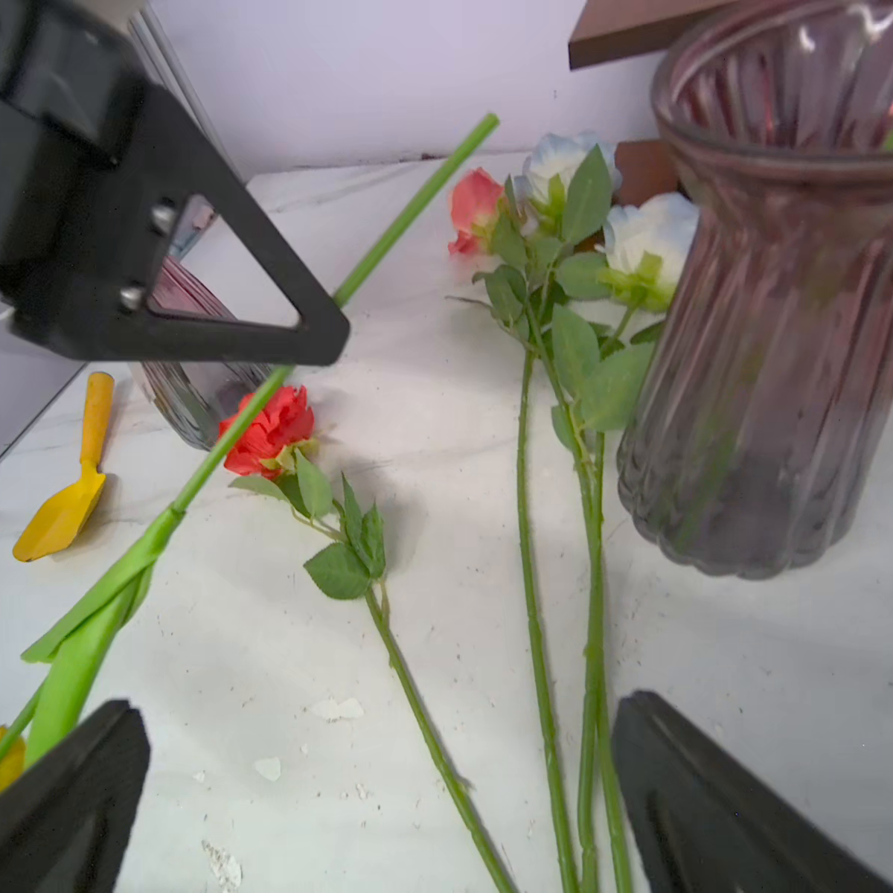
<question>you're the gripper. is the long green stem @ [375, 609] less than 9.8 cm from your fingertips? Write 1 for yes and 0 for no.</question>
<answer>0</answer>
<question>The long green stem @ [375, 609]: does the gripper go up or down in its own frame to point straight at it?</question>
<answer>down</answer>
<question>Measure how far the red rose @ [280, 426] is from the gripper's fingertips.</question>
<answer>0.283 m</answer>
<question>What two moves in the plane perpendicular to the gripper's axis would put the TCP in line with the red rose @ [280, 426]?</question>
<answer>left by 0.071 m, then down by 0.068 m</answer>
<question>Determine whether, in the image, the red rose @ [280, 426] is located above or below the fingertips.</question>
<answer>above</answer>
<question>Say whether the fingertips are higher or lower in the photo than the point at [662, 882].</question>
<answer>higher</answer>
